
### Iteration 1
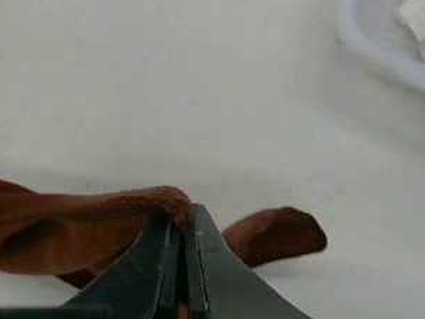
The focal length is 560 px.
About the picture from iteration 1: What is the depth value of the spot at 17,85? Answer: 49.7 cm.
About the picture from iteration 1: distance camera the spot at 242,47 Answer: 50.0 cm.

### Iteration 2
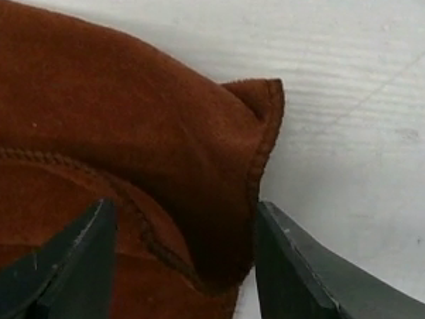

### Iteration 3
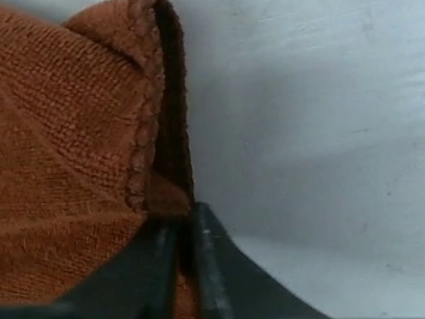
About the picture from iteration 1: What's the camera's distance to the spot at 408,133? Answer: 48.0 cm.
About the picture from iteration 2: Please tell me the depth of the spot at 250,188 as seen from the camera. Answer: 19.2 cm.
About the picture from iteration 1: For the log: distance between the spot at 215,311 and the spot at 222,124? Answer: 41.1 cm.
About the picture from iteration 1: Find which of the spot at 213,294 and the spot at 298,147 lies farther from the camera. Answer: The spot at 298,147.
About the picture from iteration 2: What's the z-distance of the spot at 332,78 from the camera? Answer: 21.5 cm.
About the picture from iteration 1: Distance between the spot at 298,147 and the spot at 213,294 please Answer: 40.2 cm.
